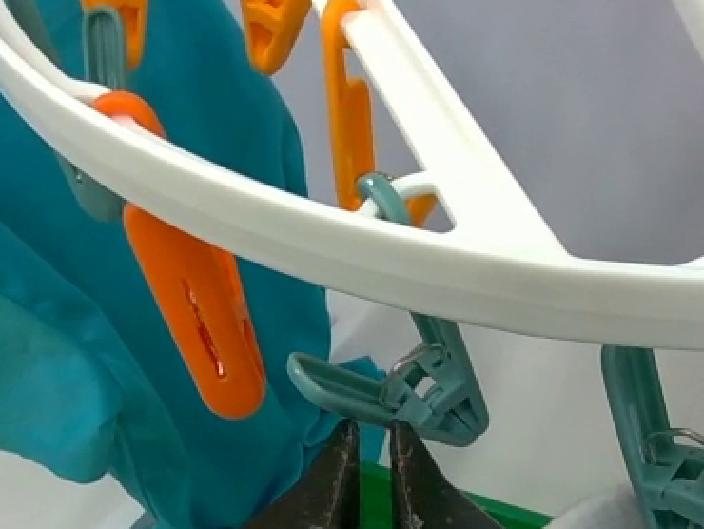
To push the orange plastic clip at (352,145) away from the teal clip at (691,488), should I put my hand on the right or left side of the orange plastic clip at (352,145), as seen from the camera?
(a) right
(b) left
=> (a)
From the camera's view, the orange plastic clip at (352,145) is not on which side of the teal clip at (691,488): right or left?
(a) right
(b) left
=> (a)
